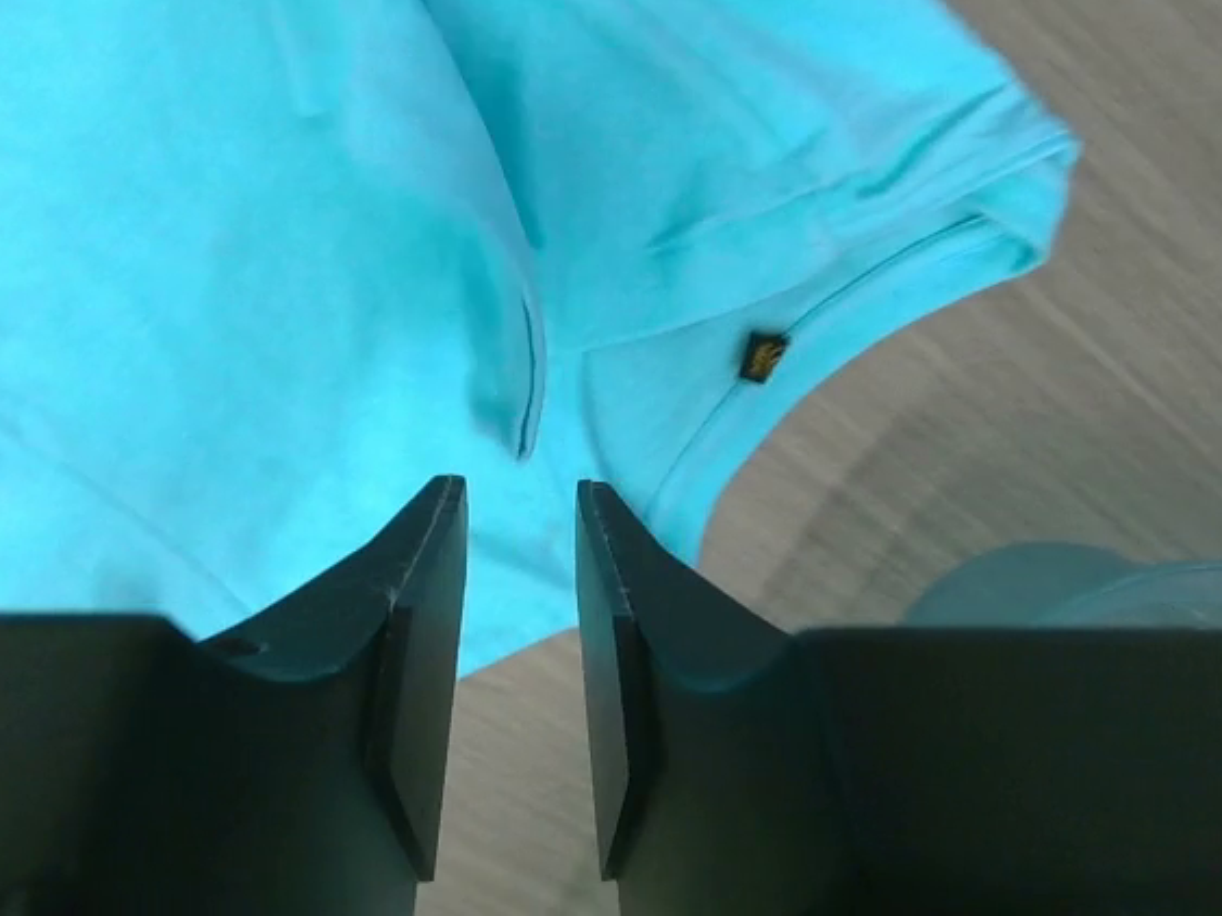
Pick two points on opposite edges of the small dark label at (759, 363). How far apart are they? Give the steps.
True size ≈ 1.8 cm
Edges: (753, 382), (771, 330)
Size in pixels = sqrt((771 - 753)^2 + (382 - 330)^2) = 55 px
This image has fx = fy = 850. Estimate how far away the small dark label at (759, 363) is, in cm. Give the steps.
Depth = focal length * true size / size in pixels = 850 * 1.8 / 55 = 27.8 cm
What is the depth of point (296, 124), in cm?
24.7
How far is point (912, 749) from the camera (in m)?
0.03
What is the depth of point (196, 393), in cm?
26.8
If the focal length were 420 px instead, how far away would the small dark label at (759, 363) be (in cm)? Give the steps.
Depth = focal length * true size / size in pixels = 420 * 1.8 / 55 = 13.7 cm
